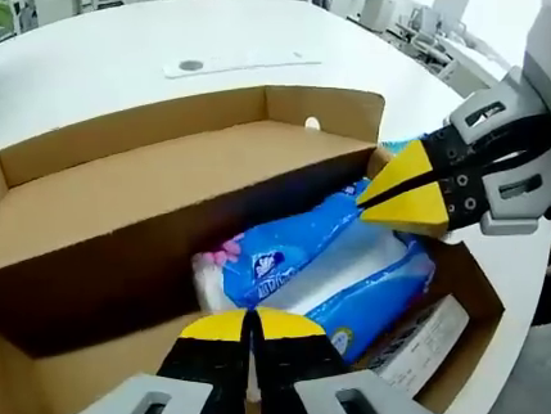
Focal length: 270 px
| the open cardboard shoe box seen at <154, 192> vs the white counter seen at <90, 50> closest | open cardboard shoe box |
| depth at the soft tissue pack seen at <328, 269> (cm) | 14 |
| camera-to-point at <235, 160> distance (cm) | 17 |
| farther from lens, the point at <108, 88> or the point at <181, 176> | point at <108, 88> |
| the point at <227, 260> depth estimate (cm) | 14 |
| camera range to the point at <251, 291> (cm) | 13 |
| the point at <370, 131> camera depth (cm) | 19 |
